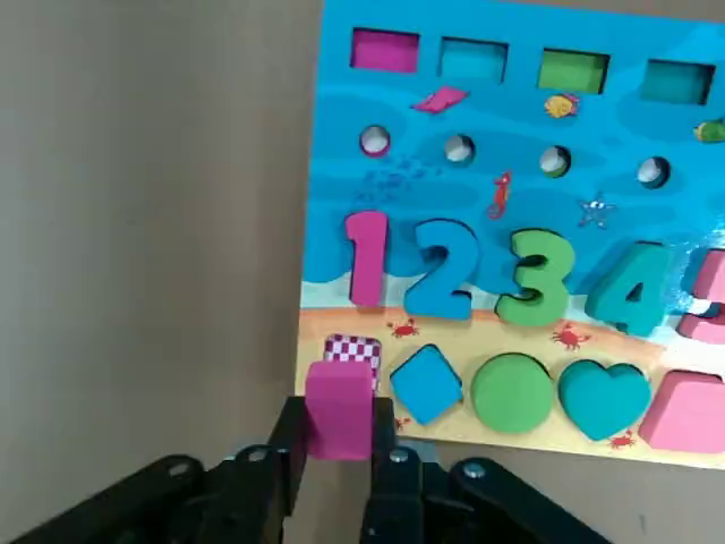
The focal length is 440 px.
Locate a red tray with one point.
I can't tell, because I don't see any red tray.
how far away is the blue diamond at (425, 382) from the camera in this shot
177mm
